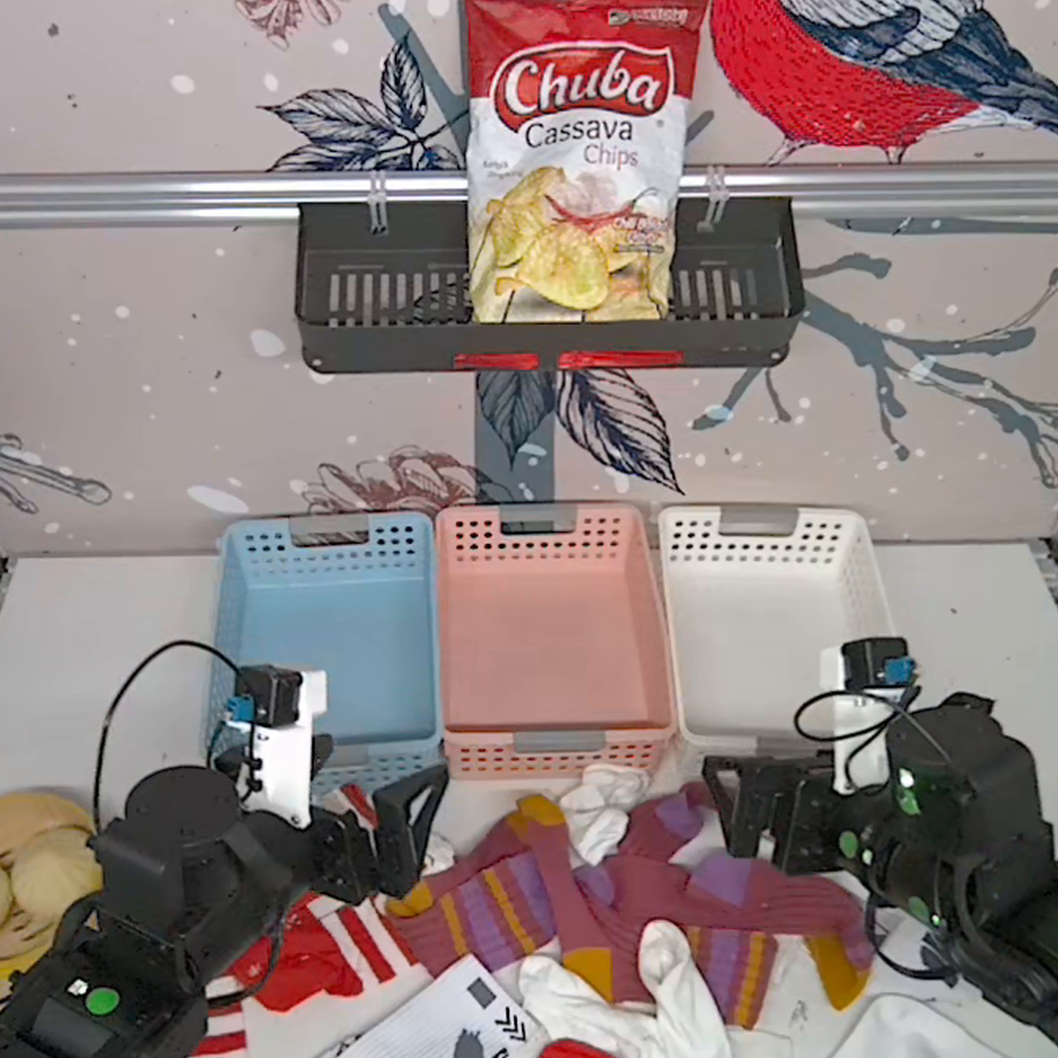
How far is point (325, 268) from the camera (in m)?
0.96
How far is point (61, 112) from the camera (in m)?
0.91
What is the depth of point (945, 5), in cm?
87.0
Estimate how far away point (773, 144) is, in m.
0.96
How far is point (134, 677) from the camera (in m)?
0.54
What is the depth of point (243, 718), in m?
0.63
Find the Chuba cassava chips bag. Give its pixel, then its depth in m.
(580, 96), 0.865 m
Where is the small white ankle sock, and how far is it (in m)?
(566, 1007), 0.885 m
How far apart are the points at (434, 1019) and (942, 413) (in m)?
0.79
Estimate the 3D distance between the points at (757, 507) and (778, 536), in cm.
3.8
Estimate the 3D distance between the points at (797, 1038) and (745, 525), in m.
0.54
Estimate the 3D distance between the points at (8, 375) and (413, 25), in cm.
51.4
